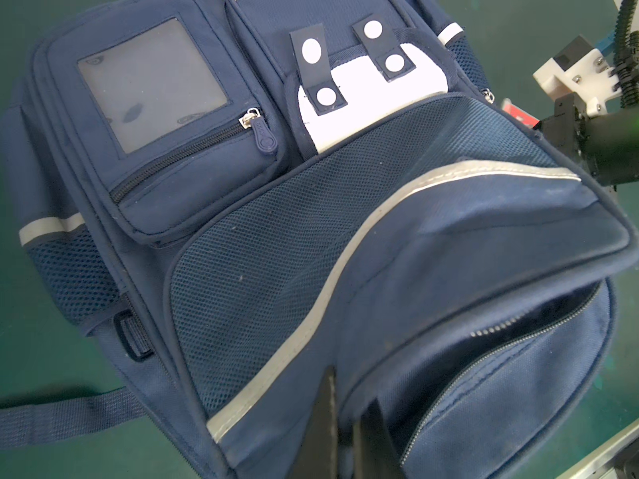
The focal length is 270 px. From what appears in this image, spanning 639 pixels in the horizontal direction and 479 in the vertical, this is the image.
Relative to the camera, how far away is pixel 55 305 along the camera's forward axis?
0.749 ft

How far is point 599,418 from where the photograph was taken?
286 millimetres

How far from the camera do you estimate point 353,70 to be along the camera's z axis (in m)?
0.21

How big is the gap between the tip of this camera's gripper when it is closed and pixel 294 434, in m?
0.03

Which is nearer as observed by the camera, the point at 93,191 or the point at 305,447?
the point at 305,447

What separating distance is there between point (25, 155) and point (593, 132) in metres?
0.45

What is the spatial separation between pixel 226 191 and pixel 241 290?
0.08 meters

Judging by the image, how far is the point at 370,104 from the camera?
20.1cm

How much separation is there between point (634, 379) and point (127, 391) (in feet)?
1.79

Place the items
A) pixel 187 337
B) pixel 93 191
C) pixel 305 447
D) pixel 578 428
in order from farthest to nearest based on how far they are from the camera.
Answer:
pixel 578 428 → pixel 93 191 → pixel 187 337 → pixel 305 447

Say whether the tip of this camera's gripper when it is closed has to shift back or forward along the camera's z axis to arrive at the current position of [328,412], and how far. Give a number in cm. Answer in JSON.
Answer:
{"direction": "back", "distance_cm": 2.0}

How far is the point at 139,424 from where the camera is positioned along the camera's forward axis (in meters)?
0.23

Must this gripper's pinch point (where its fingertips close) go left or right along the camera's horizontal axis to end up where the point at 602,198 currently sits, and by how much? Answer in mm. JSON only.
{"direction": "right", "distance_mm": 91}

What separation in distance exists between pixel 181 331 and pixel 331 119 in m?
0.16

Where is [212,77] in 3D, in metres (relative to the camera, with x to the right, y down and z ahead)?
(-0.084, -0.121, 0.218)

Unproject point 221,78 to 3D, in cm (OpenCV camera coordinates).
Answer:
(-7.7, -12.1, 21.8)

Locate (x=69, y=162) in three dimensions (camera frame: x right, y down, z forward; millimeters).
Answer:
(-178, -52, 207)

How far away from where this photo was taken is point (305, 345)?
4.98 inches

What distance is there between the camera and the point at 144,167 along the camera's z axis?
0.649 ft

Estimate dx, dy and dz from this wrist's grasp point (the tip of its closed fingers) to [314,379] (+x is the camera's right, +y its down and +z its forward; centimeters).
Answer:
(-1.0, 0.6, 1.8)

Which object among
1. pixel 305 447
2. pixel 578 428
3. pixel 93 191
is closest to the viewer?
pixel 305 447

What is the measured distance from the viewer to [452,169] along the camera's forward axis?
4.13 inches

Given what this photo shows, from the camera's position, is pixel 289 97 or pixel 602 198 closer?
pixel 602 198

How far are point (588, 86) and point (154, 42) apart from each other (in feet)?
1.24

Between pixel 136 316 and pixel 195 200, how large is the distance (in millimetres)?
82

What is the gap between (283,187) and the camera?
0.18 m

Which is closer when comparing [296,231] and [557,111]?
[296,231]
